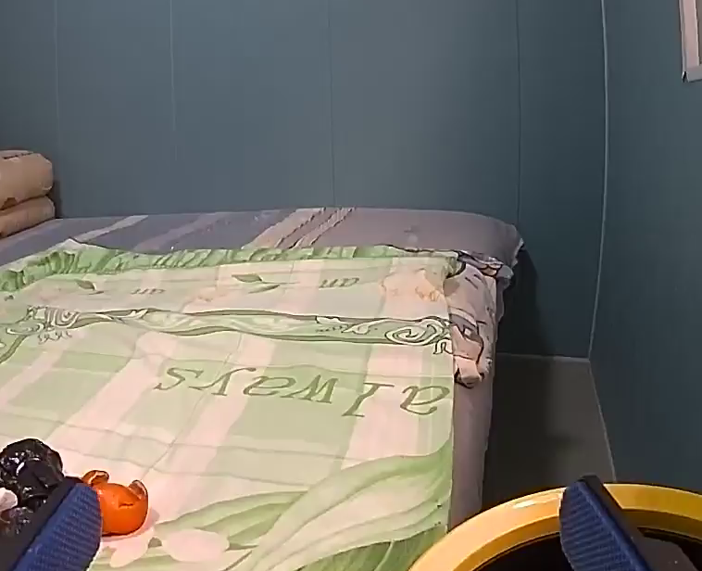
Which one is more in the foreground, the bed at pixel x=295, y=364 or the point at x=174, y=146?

the bed at pixel x=295, y=364

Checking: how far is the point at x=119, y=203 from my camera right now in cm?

210.2 cm

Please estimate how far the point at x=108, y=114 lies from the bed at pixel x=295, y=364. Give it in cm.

177.4 cm

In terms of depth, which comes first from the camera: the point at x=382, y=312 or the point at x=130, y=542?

the point at x=130, y=542

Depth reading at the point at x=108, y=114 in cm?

201.3 cm

